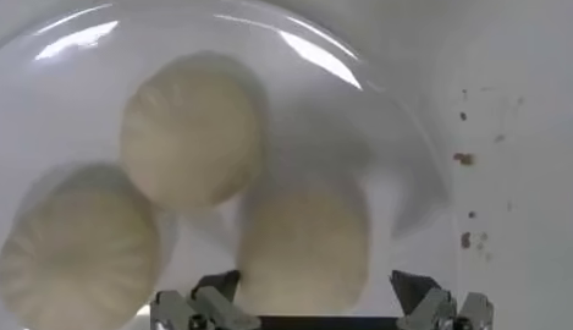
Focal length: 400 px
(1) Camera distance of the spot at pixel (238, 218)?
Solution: The depth is 0.240 m.
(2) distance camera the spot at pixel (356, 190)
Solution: Around 0.241 m.
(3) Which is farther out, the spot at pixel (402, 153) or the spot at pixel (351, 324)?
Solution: Probably the spot at pixel (402, 153).
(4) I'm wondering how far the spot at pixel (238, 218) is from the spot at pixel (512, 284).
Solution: My estimate is 0.188 m.
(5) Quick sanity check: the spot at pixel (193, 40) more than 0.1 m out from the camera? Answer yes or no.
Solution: Yes.
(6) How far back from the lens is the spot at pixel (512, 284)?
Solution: 0.261 m.
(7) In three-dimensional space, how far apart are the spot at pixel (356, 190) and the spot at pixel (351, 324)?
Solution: Estimated: 0.100 m.
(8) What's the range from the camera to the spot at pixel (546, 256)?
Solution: The depth is 0.265 m.
